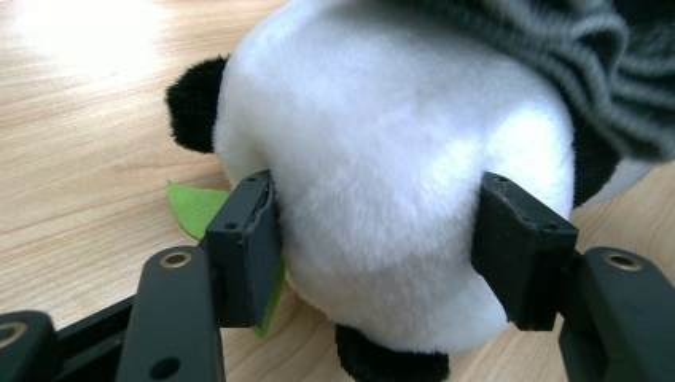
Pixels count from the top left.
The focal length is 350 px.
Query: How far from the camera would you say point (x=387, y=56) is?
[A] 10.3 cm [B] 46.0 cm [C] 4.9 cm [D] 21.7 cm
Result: [A] 10.3 cm
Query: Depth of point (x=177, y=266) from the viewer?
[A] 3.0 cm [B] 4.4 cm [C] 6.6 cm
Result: [C] 6.6 cm
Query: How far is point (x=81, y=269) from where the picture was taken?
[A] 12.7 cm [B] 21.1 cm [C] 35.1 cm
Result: [A] 12.7 cm
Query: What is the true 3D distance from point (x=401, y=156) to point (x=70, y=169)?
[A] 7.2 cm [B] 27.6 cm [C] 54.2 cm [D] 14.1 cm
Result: [D] 14.1 cm
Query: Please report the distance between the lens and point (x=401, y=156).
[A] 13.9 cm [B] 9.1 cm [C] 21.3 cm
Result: [B] 9.1 cm
